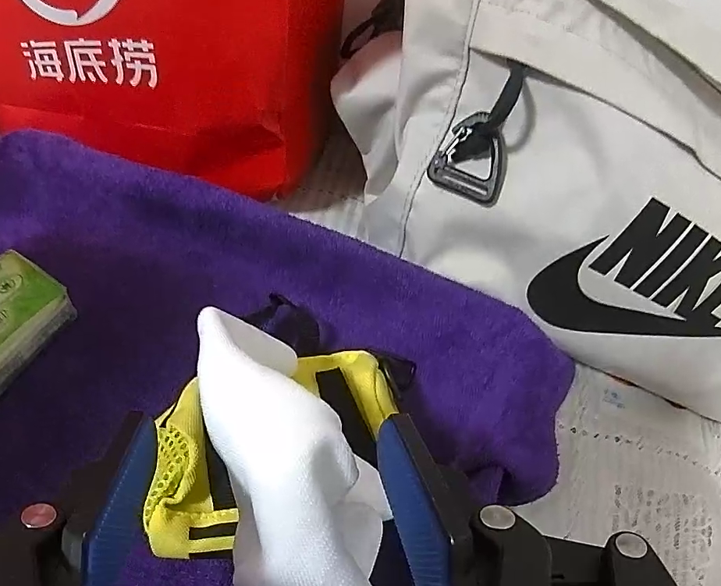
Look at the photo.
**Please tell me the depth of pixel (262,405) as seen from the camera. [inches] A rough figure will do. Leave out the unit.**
5

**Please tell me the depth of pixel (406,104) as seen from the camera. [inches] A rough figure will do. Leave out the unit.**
9

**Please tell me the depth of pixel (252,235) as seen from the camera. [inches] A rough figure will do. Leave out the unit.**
9

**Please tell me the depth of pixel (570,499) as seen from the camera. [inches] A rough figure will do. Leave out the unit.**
8

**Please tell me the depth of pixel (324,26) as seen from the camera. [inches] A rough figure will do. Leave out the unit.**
9

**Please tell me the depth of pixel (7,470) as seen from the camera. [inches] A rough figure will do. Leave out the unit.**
6

